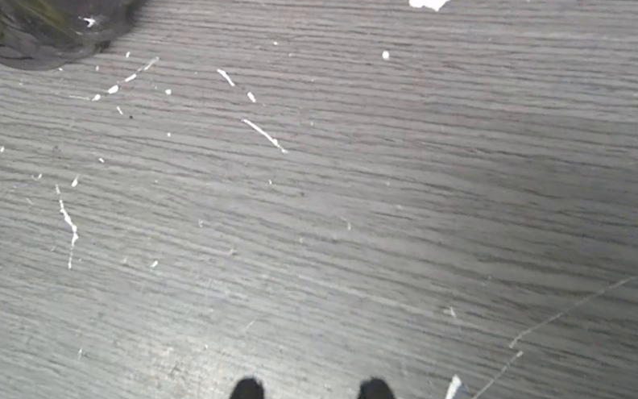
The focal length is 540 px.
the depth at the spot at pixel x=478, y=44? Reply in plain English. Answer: Close to 0.172 m.
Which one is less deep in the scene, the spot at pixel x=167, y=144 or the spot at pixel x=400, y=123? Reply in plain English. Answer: The spot at pixel x=400, y=123 is nearer the lens.
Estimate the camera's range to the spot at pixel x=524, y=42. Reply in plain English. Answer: It's about 0.168 m away.
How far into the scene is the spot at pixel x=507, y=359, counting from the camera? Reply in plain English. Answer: 0.171 m, roughly.
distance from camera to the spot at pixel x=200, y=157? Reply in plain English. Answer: Depth: 0.206 m.
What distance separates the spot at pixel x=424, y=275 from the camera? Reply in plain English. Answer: 0.179 m, roughly.
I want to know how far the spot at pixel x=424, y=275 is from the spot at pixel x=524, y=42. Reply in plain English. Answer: They're about 0.076 m apart.
